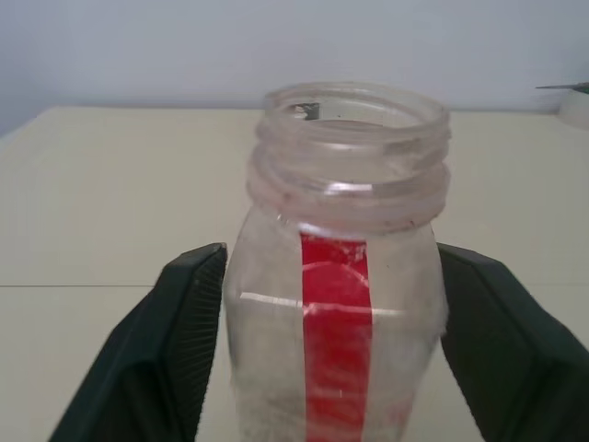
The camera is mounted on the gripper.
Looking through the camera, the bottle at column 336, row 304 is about 0.071 m away.
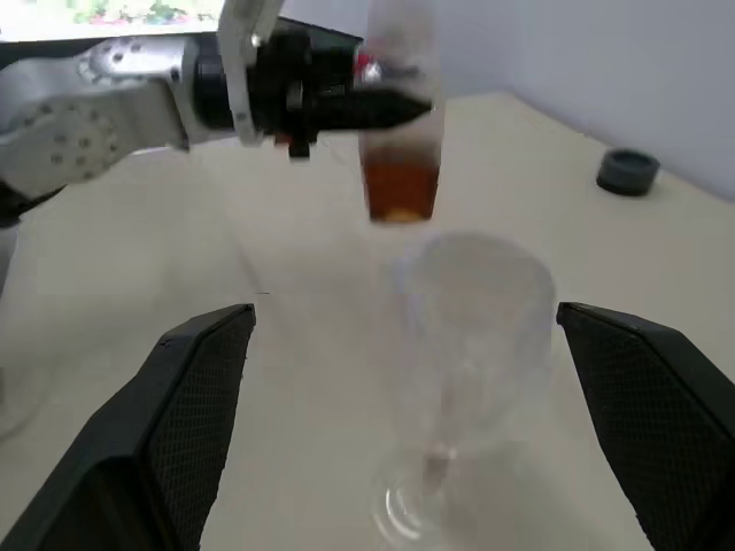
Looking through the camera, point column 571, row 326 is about 0.101 m away.
